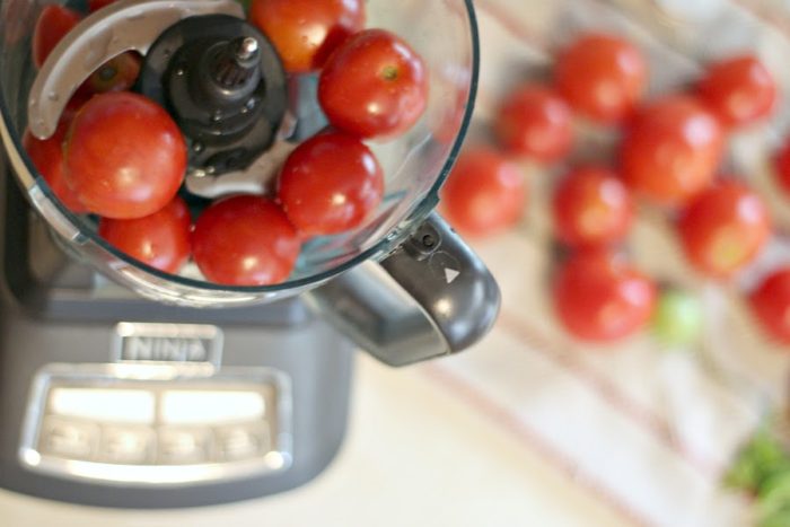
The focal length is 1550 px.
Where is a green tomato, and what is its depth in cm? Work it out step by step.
Location: (677, 318)
Opposite edges: (675, 289), (679, 344)
Span in pixels = √((679 − 675)² + (344 − 289)²) = 55 px
Real span ≈ 3.4 cm
Distance = focal length × real span ÷ span in pixels = 1550 × 3.4 ÷ 55 = 95.8 cm
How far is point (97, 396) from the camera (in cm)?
77.7
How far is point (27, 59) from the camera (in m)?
0.695
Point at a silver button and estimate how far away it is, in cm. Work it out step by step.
Location: (69, 439)
Opposite edges: (41, 436), (97, 442)
Span in pixels = √((97 − 41)² + (442 − 436)²) = 56 px
Real span ≈ 2.8 cm
Distance = focal length × real span ÷ span in pixels = 1550 × 2.8 ÷ 56 = 77.5 cm
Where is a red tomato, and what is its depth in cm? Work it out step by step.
Location: (124, 156)
Opposite edges: (107, 94), (141, 217)
Span in pixels = √((141 − 107)² + (217 − 94)²) = 128 px
Real span ≈ 5.3 cm
Distance = focal length × real span ÷ span in pixels = 1550 × 5.3 ÷ 128 = 64.2 cm
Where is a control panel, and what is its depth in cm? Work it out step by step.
Location: (157, 424)
Opposite edges: (24, 427), (290, 424)
Span in pixels = √((290 − 24)² + (427 − 424)²) = 266 px
Real span ≈ 13.4 cm
Distance = focal length × real span ÷ span in pixels = 1550 × 13.4 ÷ 266 = 78.1 cm
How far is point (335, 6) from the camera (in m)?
0.685
